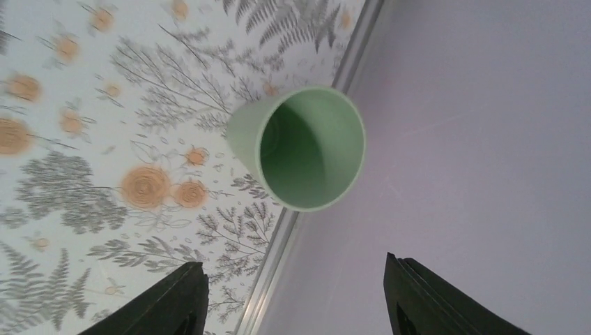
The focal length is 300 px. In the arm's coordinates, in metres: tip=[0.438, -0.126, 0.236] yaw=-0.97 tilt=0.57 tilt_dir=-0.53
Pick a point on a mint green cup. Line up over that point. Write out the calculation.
Mint green cup: pixel (294, 132)
Going straight down, the gripper lands at: (188, 164)
Error right in the picture ≈ 0.099 m
Error up in the picture ≈ 0.027 m
Picture right, in the arm's axes = (cos(yaw), sin(yaw)) = (cos(-0.97), sin(-0.97)) = (0.565, -0.825)
Picture up, in the arm's axes = (-sin(yaw), cos(yaw)) = (0.825, 0.565)
Move = error right × picture right + error up × picture up = 0.099 × (0.565, -0.825) + 0.027 × (0.825, 0.565) = (0.078, -0.066) m
New position = tip + move = (0.438, -0.126) + (0.078, -0.066) = (0.516, -0.192) m
Distance to move = √(0.078² + (-0.066)²) = 0.102 m
Already lined up (within 0.02 m)? 0.102 ≥ 0.02, so no
